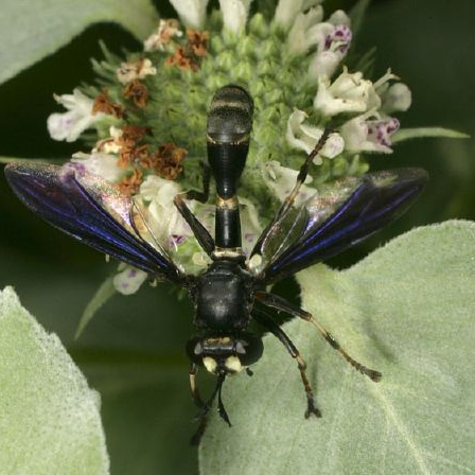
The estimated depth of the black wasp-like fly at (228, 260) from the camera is 6.8 cm.
